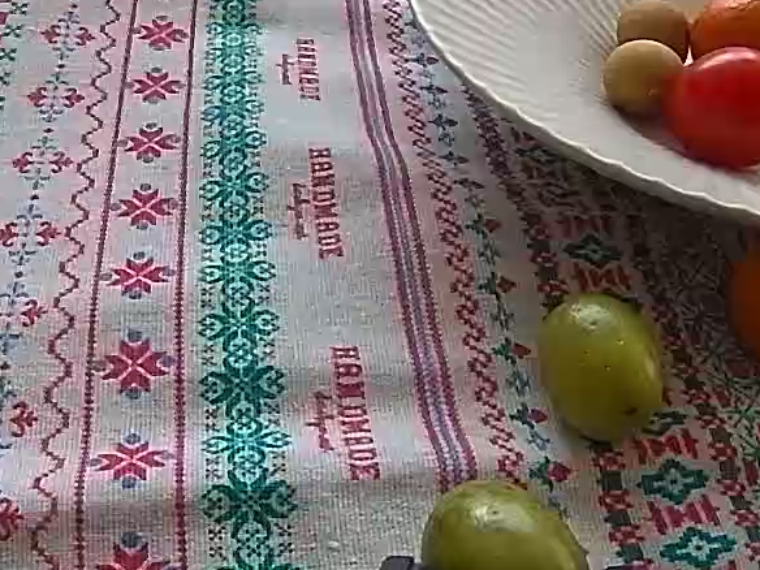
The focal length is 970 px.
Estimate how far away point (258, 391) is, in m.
0.212
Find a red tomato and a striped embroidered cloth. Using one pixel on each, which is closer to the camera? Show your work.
Red tomato: at (729, 107), depth ≈ 27.3 cm
Striped embroidered cloth: at (129, 277), depth ≈ 22.6 cm
Compare the depths: 22.6 < 27.3
Closer to the camera: striped embroidered cloth
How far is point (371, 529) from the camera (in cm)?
19.3
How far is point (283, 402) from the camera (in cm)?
21.2
